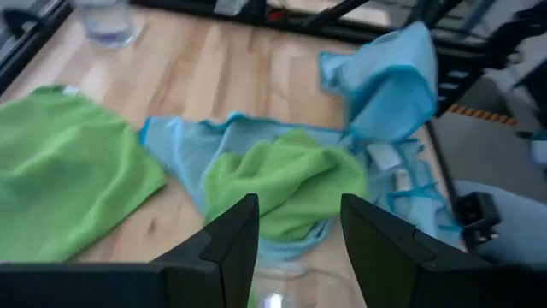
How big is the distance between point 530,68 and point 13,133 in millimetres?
3049

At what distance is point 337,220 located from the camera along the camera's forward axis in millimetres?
399

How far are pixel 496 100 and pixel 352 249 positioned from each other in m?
2.533

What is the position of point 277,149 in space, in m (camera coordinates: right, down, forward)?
(0.002, -0.011, 0.395)

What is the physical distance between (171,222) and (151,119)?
0.158 meters

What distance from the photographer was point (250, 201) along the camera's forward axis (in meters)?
0.097

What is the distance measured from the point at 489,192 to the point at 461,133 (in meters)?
1.226

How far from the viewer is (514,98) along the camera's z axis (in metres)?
2.077

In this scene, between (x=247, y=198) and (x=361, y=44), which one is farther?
(x=361, y=44)

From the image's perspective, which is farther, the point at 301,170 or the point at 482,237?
the point at 482,237

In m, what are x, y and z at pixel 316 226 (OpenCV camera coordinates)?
(0.055, 0.093, 0.372)

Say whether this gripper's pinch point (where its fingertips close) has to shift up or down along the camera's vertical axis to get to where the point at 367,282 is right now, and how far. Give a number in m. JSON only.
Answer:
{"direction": "down", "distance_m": 0.019}

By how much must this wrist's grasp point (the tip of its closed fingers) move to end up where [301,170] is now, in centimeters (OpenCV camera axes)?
(2.2, -0.1, 24.6)

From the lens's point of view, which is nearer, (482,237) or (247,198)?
(247,198)

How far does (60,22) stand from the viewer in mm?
520

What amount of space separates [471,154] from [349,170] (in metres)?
1.717

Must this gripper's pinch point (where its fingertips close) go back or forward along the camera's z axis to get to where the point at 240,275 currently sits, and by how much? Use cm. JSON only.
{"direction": "back", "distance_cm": 3.5}

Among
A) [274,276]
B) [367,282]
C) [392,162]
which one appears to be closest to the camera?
[367,282]

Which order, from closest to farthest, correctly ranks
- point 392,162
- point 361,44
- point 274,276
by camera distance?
1. point 274,276
2. point 392,162
3. point 361,44

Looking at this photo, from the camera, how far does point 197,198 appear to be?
0.365 metres

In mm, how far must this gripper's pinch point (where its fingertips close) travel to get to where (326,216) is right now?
253

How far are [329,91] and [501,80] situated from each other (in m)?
2.413

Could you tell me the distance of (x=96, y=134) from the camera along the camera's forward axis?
39.4 centimetres

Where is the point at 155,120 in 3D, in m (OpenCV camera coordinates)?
(-0.179, -0.055, 0.411)

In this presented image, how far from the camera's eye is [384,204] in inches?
16.14

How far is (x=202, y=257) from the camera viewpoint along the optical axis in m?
0.060

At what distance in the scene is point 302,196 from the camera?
1.165 ft
